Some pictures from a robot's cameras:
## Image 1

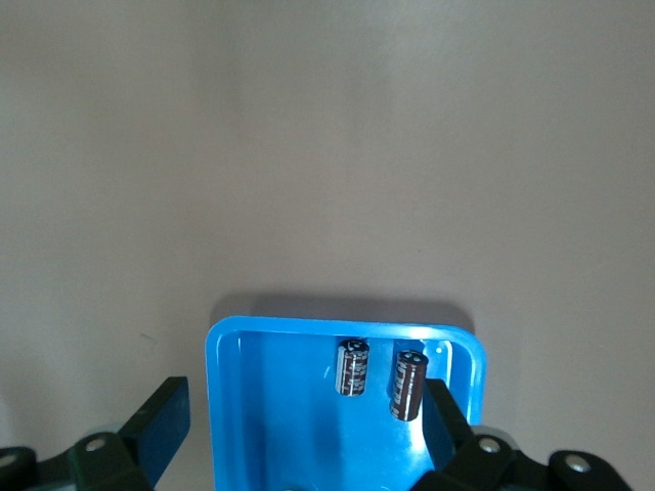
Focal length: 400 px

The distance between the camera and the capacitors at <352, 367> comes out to 0.371 meters.
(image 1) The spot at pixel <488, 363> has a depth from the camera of 0.389 meters.
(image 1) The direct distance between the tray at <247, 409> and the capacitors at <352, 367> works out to 0.135 meters.
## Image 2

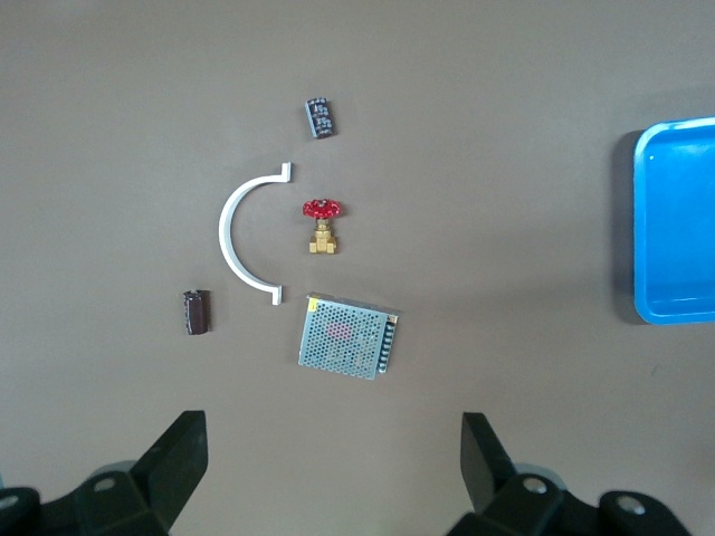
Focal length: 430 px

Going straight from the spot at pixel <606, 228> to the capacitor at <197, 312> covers 0.586 meters.
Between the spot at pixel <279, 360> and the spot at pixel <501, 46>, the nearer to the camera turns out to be the spot at pixel <501, 46>.
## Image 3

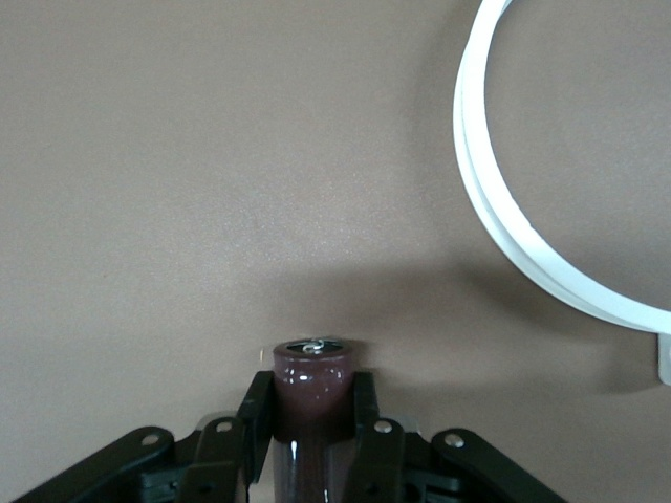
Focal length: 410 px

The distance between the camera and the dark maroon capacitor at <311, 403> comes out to 0.136 meters.
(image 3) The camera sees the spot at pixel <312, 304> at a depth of 0.167 meters.
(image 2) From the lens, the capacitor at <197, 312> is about 0.623 meters away.
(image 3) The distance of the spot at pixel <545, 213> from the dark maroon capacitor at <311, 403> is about 0.113 meters.
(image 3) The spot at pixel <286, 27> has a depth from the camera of 0.169 meters.
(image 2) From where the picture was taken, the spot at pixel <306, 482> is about 0.679 meters away.
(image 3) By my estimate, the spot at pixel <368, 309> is 0.164 meters from the camera.
